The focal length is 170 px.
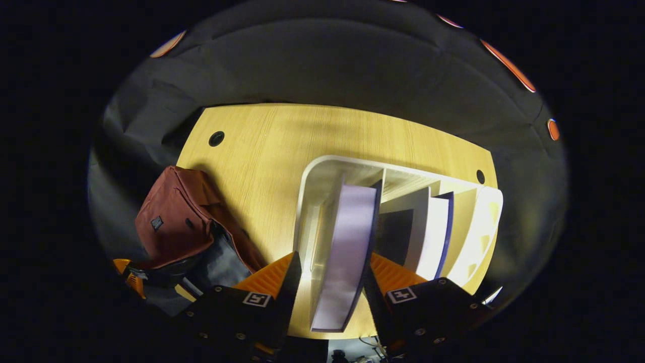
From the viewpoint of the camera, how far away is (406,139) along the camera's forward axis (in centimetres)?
37.0

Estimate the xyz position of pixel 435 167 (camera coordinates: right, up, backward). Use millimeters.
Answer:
(295, 54, -354)

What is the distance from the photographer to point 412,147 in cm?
36.5

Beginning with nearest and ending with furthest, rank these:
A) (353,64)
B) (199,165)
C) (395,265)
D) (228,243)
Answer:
(395,265)
(353,64)
(228,243)
(199,165)

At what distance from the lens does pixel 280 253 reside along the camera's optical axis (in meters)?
0.316

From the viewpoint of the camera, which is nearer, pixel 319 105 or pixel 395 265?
pixel 395 265

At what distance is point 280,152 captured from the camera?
366mm

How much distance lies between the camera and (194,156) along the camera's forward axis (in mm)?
362

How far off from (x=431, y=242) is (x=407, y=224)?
0.037 m

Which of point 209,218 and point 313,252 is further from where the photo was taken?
point 313,252

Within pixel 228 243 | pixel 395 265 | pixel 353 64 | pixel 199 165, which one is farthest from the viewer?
pixel 199 165

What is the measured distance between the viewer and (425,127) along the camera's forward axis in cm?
37.9

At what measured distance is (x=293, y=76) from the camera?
0.251 m

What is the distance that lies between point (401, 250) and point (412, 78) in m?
0.292

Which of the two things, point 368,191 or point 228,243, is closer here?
point 368,191

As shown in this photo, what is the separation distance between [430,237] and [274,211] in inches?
11.92

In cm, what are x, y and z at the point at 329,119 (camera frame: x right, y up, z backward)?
(1.3, 19.0, -38.3)

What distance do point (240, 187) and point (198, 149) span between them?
0.220m

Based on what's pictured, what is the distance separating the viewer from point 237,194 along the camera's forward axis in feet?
1.125

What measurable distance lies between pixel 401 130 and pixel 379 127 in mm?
66

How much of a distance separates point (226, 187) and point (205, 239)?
157mm

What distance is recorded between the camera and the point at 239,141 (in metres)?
0.374

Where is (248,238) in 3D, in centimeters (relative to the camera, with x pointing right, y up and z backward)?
(-16.8, -13.2, -31.7)
